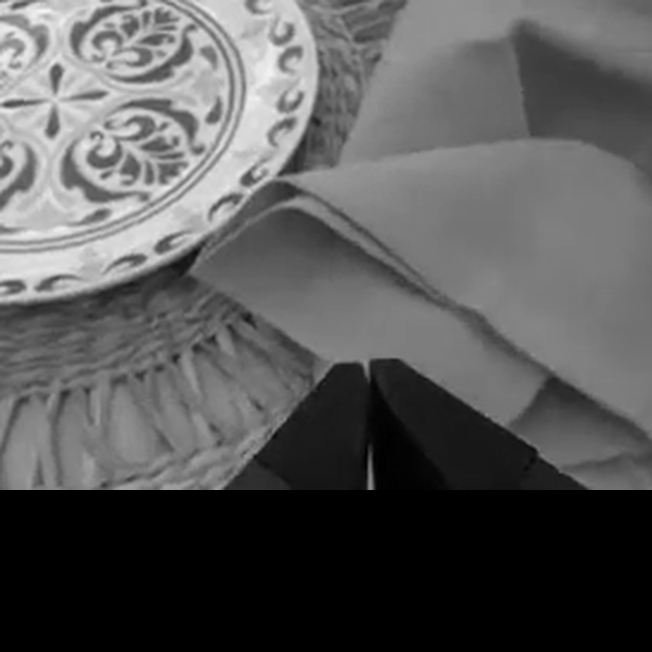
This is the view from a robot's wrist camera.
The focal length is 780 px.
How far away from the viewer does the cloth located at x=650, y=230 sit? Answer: 9.4 in
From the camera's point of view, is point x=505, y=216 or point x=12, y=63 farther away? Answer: point x=12, y=63
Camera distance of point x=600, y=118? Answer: 9.9 in
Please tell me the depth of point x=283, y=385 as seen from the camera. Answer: 9.7 in
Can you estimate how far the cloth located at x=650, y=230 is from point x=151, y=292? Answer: 6.4 in
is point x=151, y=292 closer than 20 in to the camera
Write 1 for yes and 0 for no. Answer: 1
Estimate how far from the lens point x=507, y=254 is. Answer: 9.0 in
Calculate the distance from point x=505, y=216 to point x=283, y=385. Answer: 3.4 in
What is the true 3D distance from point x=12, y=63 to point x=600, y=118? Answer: 9.0 in
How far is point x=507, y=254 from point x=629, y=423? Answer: 2.4 in
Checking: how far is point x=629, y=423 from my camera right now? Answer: 9.1 in
